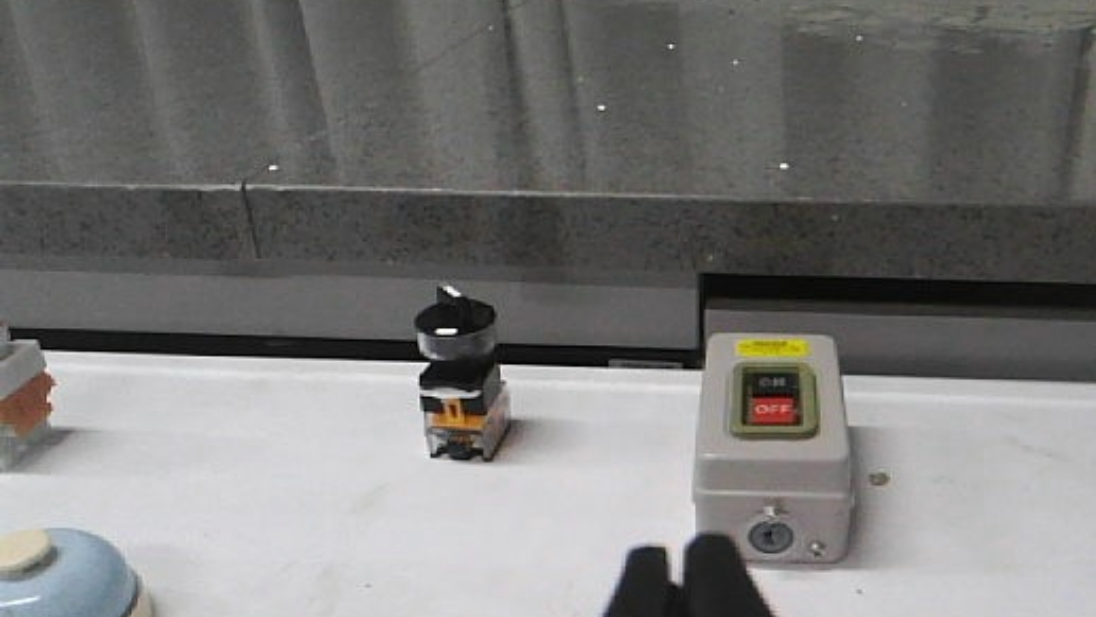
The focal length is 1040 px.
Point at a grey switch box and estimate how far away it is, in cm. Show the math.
Location: (774, 461)
Opposite edges: (696, 448), (849, 448)
Size in the image = 849 - 696 = 153 px
Actual size: about 5.6 cm
Depth = focal length * actual size / size in the image = 1040 * 5.6 / 153 = 38.1 cm
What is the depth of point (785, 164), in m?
0.533
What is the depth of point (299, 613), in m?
0.380
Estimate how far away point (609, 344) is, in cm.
54.5
